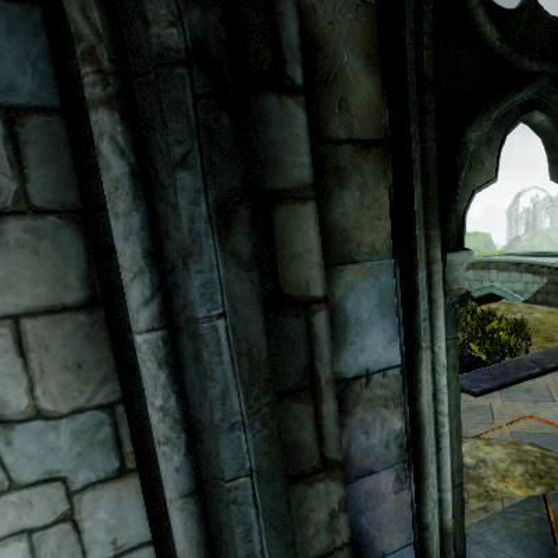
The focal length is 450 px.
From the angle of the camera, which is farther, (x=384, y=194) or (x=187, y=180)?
(x=384, y=194)

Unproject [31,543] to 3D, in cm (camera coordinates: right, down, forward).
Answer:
(-60, 65, 109)

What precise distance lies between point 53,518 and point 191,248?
756 mm

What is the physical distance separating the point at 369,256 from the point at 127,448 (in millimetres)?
857

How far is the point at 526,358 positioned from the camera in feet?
22.3

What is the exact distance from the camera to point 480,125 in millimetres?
1938

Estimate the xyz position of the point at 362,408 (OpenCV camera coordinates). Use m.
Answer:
(0.27, 0.41, 1.34)

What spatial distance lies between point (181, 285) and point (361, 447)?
74cm

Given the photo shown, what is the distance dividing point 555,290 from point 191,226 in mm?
22146

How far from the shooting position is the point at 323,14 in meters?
1.26

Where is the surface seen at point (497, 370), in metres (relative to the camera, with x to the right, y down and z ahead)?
(3.38, 1.42, 6.40)

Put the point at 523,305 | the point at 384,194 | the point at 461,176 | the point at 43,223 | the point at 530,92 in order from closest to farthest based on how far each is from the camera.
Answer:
1. the point at 43,223
2. the point at 384,194
3. the point at 461,176
4. the point at 530,92
5. the point at 523,305

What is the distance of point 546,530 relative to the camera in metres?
2.95

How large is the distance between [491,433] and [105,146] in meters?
4.95

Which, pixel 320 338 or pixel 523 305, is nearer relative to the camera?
pixel 320 338

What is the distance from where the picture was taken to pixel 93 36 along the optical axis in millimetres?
1043

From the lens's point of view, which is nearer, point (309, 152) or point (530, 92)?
point (309, 152)

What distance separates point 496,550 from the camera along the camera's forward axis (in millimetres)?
2840

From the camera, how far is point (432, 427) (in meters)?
1.78

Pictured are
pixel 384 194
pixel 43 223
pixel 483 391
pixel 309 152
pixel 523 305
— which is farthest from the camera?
pixel 523 305

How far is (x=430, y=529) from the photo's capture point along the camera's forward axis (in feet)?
5.69

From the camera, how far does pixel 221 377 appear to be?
3.72ft

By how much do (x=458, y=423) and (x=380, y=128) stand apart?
4.76 ft
